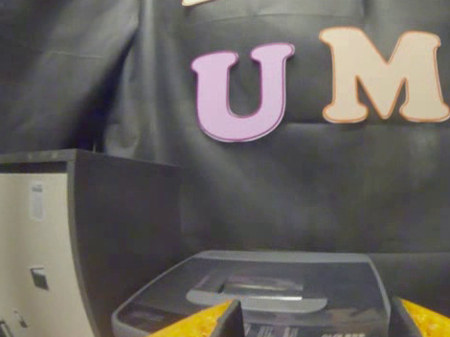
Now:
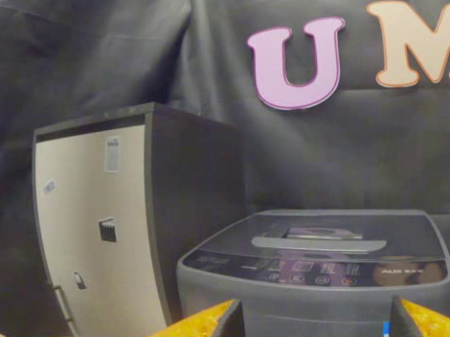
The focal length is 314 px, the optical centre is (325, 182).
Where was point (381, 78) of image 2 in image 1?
[328, 112]
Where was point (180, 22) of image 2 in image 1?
[125, 39]
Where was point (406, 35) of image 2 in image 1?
[358, 66]
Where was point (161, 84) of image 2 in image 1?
[100, 106]
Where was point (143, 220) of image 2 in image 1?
[72, 272]
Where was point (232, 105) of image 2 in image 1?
[171, 134]
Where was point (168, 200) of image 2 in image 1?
[96, 252]
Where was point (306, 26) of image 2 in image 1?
[254, 51]
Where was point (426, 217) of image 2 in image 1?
[368, 264]
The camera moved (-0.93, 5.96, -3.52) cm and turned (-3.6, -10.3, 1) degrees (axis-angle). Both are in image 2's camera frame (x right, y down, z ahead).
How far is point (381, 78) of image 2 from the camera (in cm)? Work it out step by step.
Match in image 1: (328, 112)
Lens distortion: too large to triangulate
Depth ≈ 74.4 cm
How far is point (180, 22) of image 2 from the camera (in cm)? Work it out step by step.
Match in image 1: (125, 39)
Lens distortion: too large to triangulate
Depth ≈ 82.3 cm
